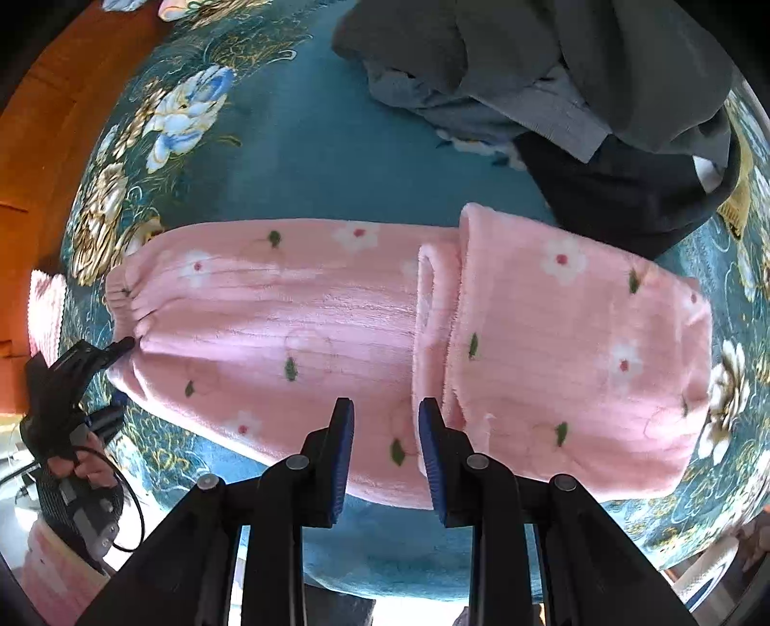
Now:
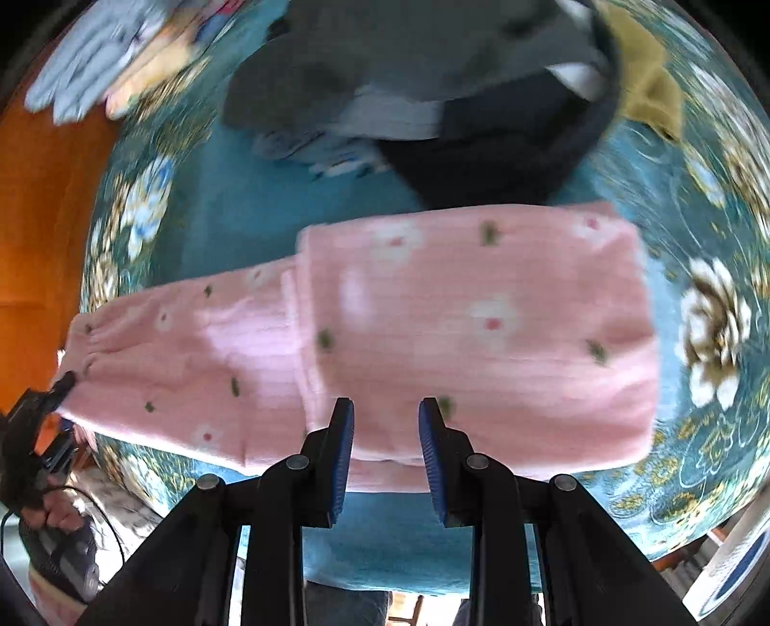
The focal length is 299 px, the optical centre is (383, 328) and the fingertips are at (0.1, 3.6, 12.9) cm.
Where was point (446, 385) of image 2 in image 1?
[570, 413]
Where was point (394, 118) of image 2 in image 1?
[571, 131]
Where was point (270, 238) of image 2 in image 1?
[369, 194]
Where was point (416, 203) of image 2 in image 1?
[549, 216]
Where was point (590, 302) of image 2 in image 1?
[686, 365]
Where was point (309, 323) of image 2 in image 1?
[458, 320]
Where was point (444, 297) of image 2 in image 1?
[591, 329]
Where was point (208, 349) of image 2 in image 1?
[264, 318]
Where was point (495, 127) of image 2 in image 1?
[637, 179]
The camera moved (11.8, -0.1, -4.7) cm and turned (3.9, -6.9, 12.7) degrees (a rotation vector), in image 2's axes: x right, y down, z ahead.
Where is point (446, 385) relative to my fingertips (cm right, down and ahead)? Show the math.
In image 1: (570, 413)
Lens distortion: too large to triangulate
Depth ≈ 18.3 cm
Right of the camera ≈ 4.0 cm
Down from the camera ≈ 3.6 cm
Offset = (right, down, depth) - fingertips = (4.0, 3.6, 18.3) - (0.1, 3.6, 12.9) = (3.9, 0.0, 5.4) cm
Between the fingers? no
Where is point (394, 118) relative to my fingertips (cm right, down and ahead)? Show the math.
In image 1: (571, 131)
Lens distortion: too large to triangulate
Depth ≈ 21.0 cm
Right of the camera ≈ 1.0 cm
Down from the camera ≈ -18.1 cm
Offset = (right, down, depth) - fingertips = (1.0, -18.1, 21.0) - (0.1, 3.6, 12.9) = (0.9, -21.7, 8.1) cm
Between the fingers? no
